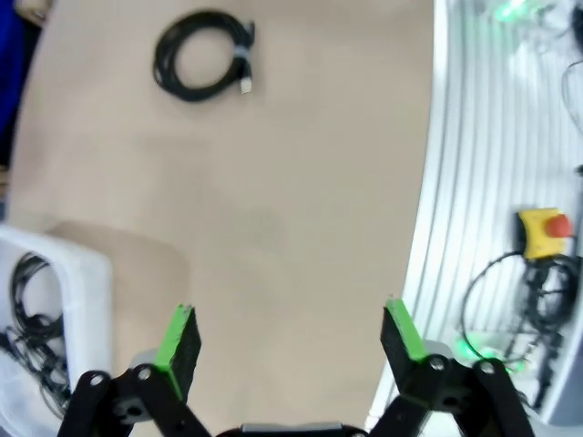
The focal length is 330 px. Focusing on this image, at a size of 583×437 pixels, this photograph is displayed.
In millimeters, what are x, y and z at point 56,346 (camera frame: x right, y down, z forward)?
(-339, 174, 372)

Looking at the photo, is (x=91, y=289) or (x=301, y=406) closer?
(x=91, y=289)

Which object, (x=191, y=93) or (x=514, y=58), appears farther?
(x=514, y=58)

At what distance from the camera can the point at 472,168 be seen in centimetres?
48.9

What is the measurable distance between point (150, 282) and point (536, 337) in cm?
66.2

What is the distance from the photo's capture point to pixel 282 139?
0.361 meters

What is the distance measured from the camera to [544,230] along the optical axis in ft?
1.394

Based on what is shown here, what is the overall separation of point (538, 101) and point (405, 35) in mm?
355

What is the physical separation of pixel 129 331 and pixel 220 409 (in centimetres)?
16.0

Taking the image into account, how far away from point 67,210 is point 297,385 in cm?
38.6

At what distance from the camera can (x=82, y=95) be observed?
37.4 cm

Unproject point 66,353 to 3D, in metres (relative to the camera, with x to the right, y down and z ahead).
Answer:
(-0.319, 0.182, 0.370)

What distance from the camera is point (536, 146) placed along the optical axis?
0.476m

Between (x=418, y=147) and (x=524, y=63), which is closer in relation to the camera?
(x=418, y=147)

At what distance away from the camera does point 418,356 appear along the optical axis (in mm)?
100

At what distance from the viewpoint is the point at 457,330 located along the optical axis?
50.9 centimetres

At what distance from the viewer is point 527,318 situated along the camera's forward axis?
1.557 ft
